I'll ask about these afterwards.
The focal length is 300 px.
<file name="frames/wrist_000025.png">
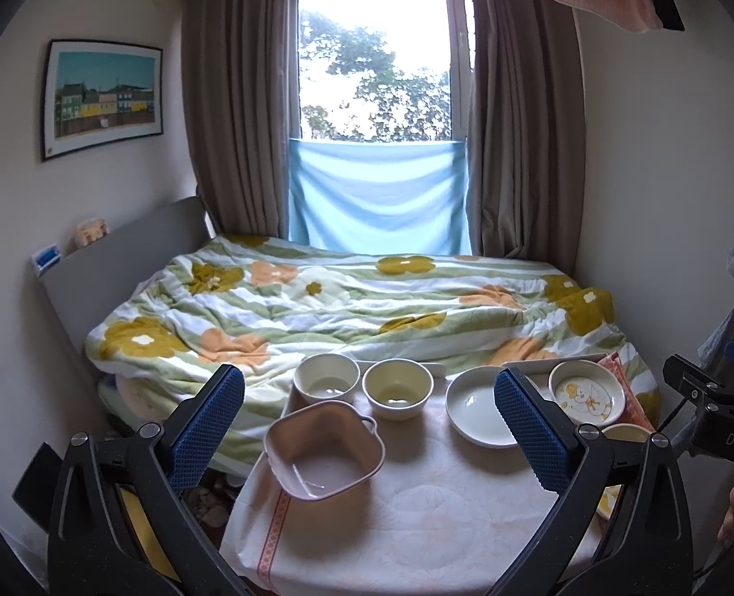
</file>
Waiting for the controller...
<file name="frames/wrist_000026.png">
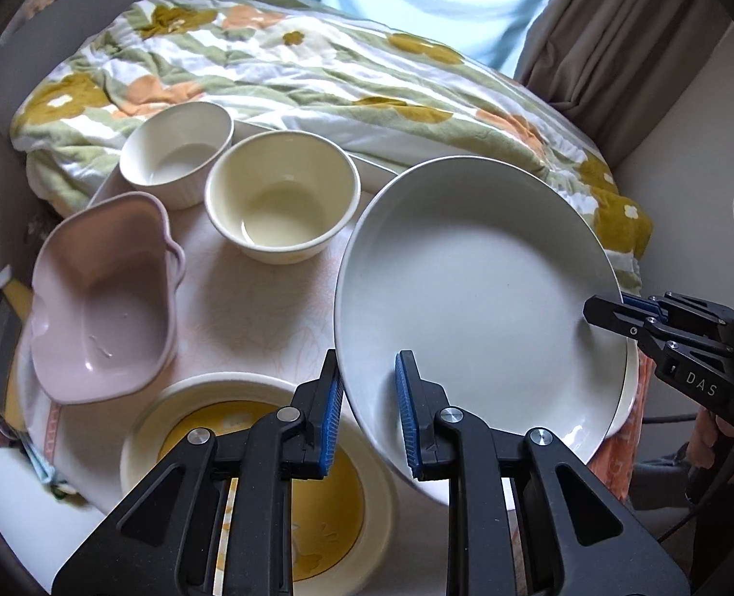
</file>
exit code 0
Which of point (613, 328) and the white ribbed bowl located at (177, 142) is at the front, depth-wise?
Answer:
point (613, 328)
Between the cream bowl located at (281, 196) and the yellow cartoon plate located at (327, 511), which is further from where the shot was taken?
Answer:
the cream bowl
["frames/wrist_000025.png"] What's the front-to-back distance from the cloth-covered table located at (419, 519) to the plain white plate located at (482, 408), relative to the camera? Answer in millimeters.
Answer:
160 millimeters
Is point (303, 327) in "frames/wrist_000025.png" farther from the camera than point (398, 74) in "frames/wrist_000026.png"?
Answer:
yes
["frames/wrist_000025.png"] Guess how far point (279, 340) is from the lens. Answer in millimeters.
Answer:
965 millimeters
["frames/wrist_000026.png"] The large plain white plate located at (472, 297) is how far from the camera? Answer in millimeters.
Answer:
148 millimeters
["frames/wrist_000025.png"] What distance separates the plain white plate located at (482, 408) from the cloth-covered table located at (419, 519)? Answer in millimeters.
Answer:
230 millimeters
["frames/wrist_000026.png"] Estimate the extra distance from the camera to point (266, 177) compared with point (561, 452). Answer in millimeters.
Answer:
175 millimeters
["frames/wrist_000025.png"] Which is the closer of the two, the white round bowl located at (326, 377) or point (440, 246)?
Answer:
the white round bowl located at (326, 377)
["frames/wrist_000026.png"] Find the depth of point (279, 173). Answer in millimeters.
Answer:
232 millimeters
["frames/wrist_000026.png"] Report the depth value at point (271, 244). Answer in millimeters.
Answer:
239 millimeters
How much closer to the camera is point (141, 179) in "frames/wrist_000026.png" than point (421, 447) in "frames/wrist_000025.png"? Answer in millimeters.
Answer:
205 millimeters
